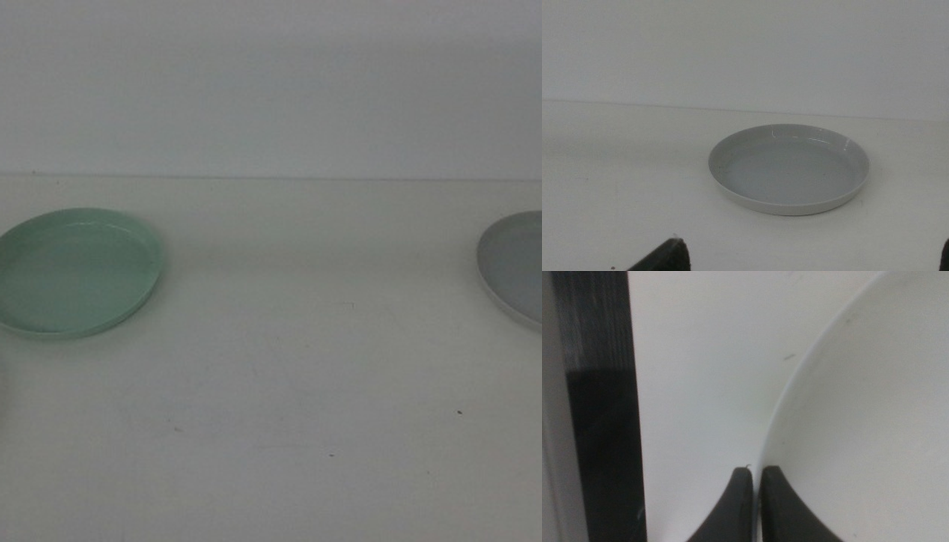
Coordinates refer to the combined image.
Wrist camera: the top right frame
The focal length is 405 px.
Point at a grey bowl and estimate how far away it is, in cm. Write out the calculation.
Location: (789, 168)
Endpoints: (709, 169), (869, 169)
Size in pixels = 869 - 709 = 160 px
Real size ≈ 17.9 cm
Depth = focal length · real size / size in pixels = 405 · 17.9 / 160 = 45.3 cm
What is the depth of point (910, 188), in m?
0.457
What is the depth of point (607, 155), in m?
0.499
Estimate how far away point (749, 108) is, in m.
0.628
